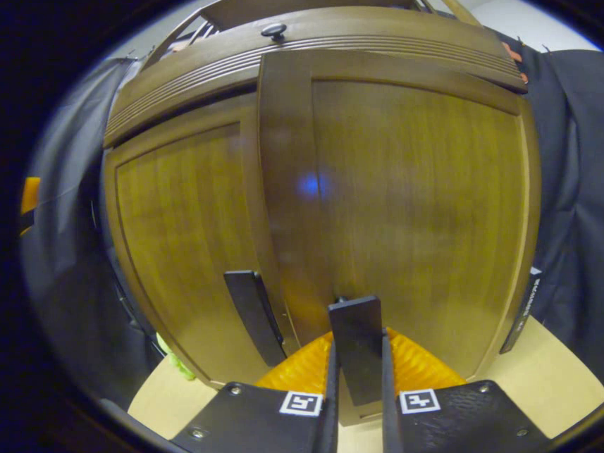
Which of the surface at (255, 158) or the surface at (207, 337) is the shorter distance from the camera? The surface at (255, 158).
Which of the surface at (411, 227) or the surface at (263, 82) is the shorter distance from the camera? The surface at (263, 82).
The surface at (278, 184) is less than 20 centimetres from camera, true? Yes.
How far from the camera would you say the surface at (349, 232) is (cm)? 13.4 centimetres.
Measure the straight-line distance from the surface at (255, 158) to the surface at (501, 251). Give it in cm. 20.7 centimetres.
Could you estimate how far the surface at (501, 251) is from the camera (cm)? 13.5 centimetres.
